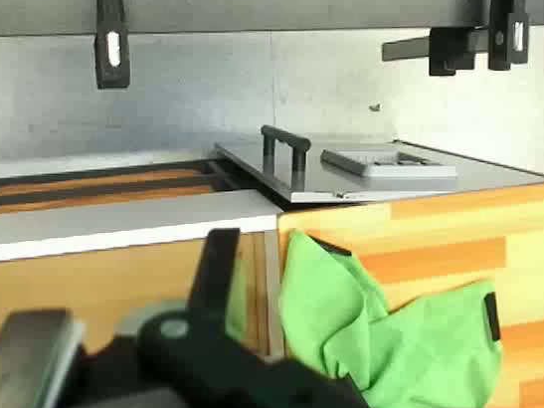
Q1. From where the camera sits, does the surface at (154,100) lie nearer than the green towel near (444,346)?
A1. no

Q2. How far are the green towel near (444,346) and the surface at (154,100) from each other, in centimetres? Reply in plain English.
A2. Measured in 3D, the distance from the green towel near (444,346) to the surface at (154,100) is 68.5 centimetres.

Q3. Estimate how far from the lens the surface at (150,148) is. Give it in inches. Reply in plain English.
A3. The z-distance from the camera to the surface at (150,148) is 47.5 inches.

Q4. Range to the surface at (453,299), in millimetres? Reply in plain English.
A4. From the viewpoint of this photo, the surface at (453,299) is 694 millimetres away.

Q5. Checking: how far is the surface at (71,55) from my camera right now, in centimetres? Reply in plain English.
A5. The depth of the surface at (71,55) is 115.4 centimetres.

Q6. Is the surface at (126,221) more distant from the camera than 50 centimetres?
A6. yes

